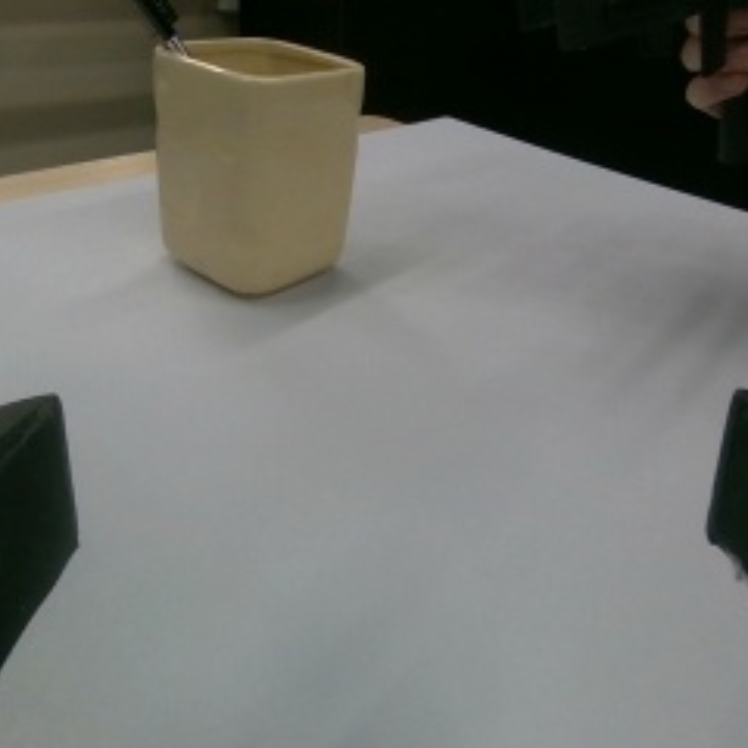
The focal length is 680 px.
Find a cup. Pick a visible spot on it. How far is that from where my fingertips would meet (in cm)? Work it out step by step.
Where the fingertips would meet: at (382, 418), depth: about 11.4 cm
Cup: at (260, 160), depth: about 30.6 cm
Forward = object depth - fingertip depth = 30.6 - 11.4 = 19.2 cm
Right of the fingertips: about -3.9 cm
Down from the fingertips: about -10.4 cm
Straight-line distance = sqrt(forward^2 + right^2 + down^2) = sqrt(19.2^2 + (-3.9)^2 + (-10.4)^2) = 22.2 cm
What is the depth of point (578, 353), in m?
0.342
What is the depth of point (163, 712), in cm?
17.4
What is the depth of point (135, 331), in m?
0.318
